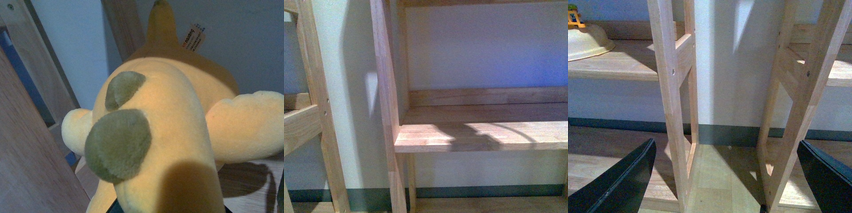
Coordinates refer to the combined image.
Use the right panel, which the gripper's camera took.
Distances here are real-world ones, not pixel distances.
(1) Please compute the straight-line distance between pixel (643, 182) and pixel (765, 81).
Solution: 0.581 meters
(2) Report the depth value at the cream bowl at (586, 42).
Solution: 0.384 meters
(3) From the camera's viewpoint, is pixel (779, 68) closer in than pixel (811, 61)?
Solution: no
